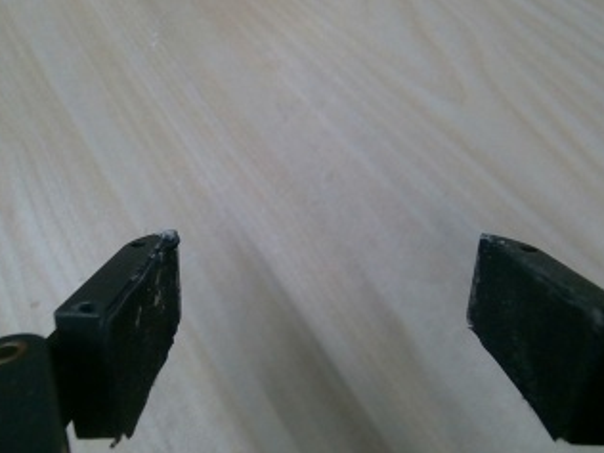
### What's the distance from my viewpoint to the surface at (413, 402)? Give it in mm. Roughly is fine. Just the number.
130

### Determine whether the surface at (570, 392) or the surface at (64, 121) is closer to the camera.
surface at (570, 392)

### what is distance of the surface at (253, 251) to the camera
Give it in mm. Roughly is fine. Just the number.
147

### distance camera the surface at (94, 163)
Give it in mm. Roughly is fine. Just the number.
159

